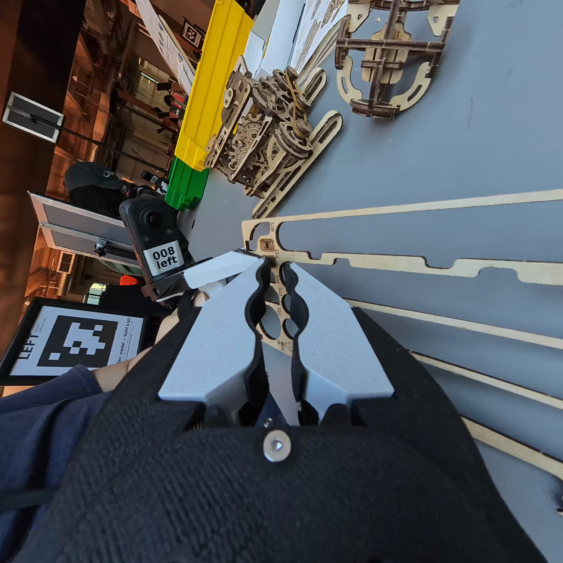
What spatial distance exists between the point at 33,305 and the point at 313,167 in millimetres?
883

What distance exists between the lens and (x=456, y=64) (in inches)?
4.85

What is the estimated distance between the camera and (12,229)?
3829 mm

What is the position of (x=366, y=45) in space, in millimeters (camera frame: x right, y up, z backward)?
(42, 117, -117)

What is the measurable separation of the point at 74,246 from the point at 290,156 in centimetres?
89.0

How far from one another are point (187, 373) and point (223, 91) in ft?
1.979

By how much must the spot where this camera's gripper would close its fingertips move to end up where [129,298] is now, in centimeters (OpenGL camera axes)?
(-83.8, -10.8, -115.1)

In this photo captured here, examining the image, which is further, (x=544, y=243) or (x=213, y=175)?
(x=213, y=175)

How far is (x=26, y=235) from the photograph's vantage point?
393.3 cm

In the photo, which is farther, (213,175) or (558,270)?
(213,175)

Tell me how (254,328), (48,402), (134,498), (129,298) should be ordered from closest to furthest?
(134,498), (254,328), (48,402), (129,298)

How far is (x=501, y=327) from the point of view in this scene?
8.6 cm

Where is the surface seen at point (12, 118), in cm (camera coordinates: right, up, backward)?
(-201.2, 122.3, -176.7)

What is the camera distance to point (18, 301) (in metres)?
4.083

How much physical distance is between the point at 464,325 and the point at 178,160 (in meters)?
0.862

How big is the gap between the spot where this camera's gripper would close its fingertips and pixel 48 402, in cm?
35.5

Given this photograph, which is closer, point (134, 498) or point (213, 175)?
point (134, 498)

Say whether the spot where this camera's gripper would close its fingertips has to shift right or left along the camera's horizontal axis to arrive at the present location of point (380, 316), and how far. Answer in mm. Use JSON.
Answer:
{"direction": "right", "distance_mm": 55}

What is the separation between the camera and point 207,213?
0.626 metres

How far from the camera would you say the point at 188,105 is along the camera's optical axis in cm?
47.0

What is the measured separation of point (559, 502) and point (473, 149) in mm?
130

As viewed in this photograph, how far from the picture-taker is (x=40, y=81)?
3498 mm

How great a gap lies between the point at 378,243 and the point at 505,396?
8.8 cm

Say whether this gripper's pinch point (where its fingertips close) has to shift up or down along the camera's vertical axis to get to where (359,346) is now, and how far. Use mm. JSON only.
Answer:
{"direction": "down", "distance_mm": 35}

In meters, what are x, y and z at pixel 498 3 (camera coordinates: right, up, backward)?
(0.103, 0.131, -0.112)

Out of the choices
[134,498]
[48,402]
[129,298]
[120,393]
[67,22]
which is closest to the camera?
[134,498]

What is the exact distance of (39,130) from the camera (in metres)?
1.834
